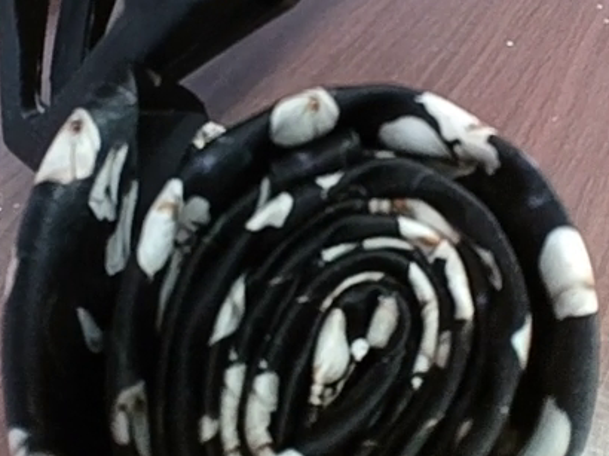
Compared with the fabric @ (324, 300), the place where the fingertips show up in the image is lower.
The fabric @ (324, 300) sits 4.2 cm from the gripper's fingertips.
